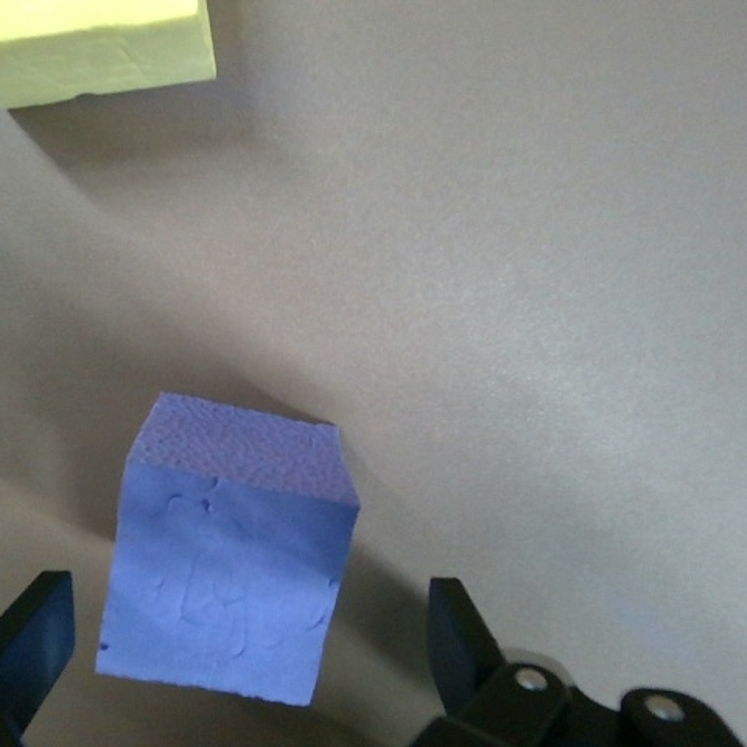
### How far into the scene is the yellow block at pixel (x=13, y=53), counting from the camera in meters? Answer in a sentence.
The scene depth at the yellow block at pixel (x=13, y=53) is 0.126 m.

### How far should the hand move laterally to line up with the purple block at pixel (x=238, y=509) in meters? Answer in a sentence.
Lining my fingers up with the purple block at pixel (x=238, y=509) takes a sideways move of 0.002 m to the left.

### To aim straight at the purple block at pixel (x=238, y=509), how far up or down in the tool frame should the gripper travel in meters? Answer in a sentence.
In the tool frame, the up-or-down offset from the tool line to the purple block at pixel (x=238, y=509) is 0.032 m up.

